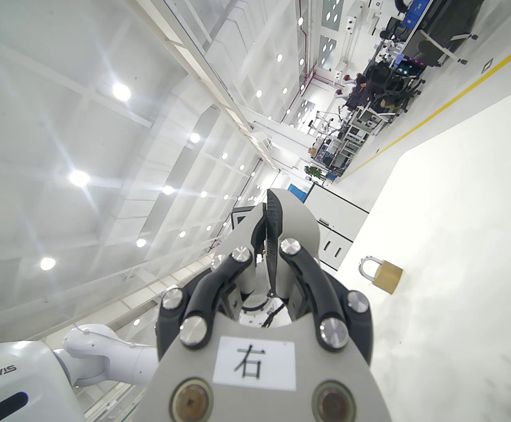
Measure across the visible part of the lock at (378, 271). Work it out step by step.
Real size ≈ 4.3 cm
Edges: (372, 284), (385, 260)
Size in the image = √((385 - 372)² + (284 - 260)²) = 27 px
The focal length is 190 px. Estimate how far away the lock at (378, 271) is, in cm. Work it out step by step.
Depth = focal length · real size / size in the image = 190 · 4.3 / 27 = 30.3 cm
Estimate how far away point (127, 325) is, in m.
3.824
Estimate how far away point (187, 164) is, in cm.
417.6
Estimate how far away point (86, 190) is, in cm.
267.9
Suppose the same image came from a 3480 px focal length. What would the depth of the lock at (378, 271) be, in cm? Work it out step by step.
Depth = focal length · real size / size in the image = 3480 · 4.3 / 27 = 554.2 cm
